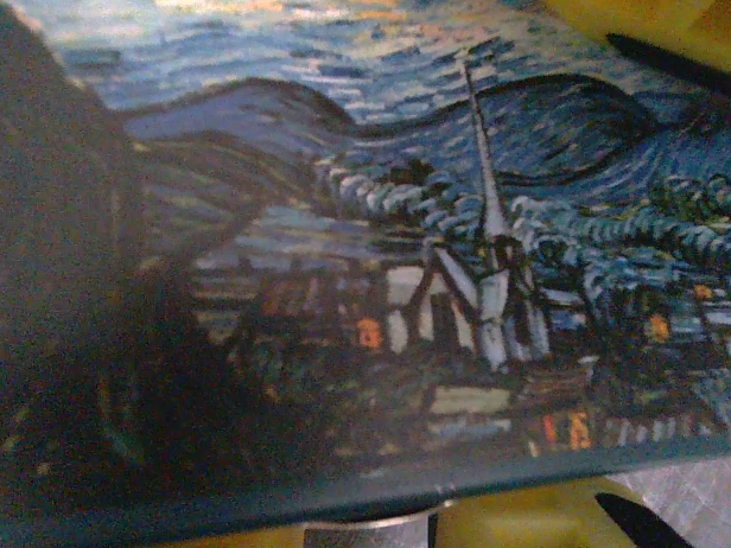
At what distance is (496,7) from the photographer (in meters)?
0.06

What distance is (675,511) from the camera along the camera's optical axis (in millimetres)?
144

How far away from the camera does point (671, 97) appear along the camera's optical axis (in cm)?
6.6

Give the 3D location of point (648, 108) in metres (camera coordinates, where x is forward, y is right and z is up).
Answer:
(0.067, 0.040, 0.024)

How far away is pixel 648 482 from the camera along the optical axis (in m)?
0.14

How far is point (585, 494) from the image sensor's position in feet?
0.21

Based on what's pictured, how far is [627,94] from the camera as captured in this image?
0.07 m

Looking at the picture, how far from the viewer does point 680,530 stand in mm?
143

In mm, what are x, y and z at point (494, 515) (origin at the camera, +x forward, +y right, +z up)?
(59, 16, -31)

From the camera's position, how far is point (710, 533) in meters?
0.15

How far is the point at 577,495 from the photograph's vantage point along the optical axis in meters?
0.06

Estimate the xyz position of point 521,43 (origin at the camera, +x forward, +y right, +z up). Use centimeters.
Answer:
(6.3, 2.1, 3.1)
